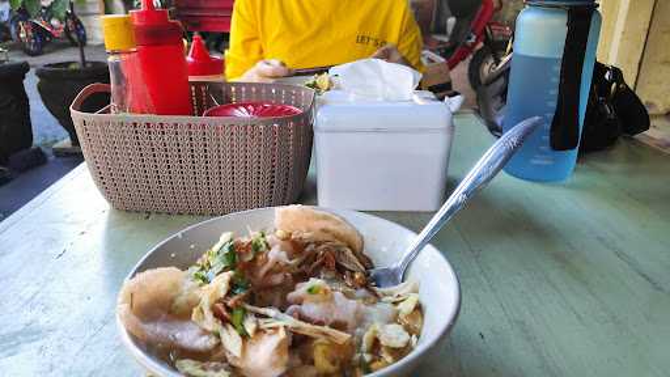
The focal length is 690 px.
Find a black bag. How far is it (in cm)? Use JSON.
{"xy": [611, 110], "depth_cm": 86.1}
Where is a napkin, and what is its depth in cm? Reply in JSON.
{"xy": [376, 80], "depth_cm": 78.1}
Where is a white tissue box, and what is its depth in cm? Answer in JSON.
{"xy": [382, 153], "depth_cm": 65.5}
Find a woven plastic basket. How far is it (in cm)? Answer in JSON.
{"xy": [199, 151], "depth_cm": 63.1}
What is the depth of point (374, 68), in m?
0.797
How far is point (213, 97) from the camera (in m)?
0.763
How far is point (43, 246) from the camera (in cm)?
63.3
